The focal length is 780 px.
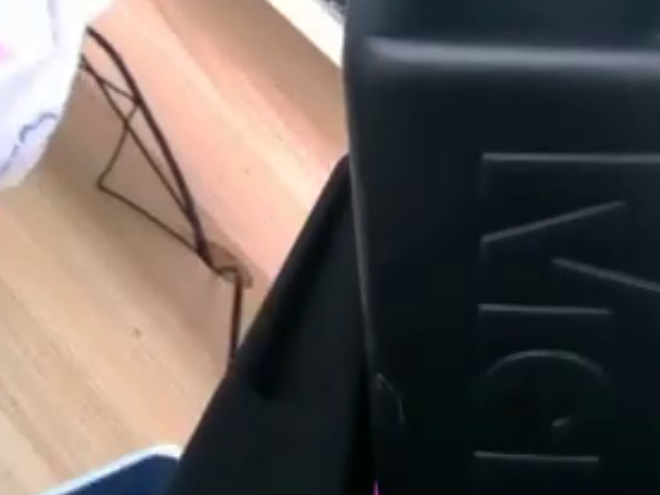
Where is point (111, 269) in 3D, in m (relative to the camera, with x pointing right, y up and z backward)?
(-0.111, -0.011, -0.432)

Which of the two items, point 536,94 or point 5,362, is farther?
point 5,362

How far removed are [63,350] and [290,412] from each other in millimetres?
293

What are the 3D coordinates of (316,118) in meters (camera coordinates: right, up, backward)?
(-0.007, 0.087, -0.531)

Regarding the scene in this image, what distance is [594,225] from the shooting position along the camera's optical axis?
5.9cm

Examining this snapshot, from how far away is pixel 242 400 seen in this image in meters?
0.082

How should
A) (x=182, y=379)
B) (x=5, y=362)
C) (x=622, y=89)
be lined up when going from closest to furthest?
1. (x=622, y=89)
2. (x=5, y=362)
3. (x=182, y=379)

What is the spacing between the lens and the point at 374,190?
0.200ft

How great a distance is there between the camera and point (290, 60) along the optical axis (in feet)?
1.760

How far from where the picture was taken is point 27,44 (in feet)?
1.173

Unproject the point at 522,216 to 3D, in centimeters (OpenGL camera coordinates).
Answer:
(1.5, 0.2, -6.0)

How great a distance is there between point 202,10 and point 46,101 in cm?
27.9

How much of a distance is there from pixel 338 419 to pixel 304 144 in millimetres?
465

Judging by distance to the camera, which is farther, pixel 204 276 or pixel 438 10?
pixel 204 276

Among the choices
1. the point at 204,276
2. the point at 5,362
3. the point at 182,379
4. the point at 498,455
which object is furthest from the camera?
the point at 204,276

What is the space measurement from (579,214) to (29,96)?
0.942 feet

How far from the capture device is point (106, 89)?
0.556m

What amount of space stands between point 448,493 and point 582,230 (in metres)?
0.034

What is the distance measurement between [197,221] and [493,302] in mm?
485

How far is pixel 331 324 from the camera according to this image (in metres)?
0.090

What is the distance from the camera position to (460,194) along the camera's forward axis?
0.059 metres

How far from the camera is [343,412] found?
0.079m

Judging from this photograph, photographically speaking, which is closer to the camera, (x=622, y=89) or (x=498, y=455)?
(x=622, y=89)
